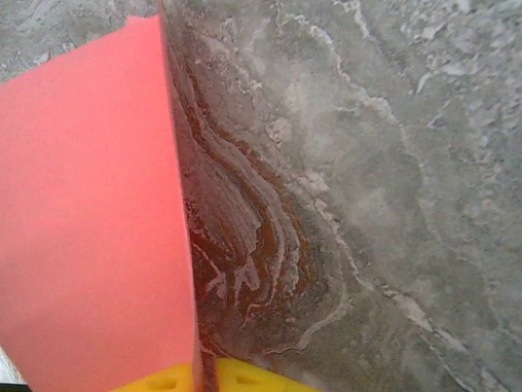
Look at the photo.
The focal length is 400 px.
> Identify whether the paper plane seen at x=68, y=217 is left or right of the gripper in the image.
left
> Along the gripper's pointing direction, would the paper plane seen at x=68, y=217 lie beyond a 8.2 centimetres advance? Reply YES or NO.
NO
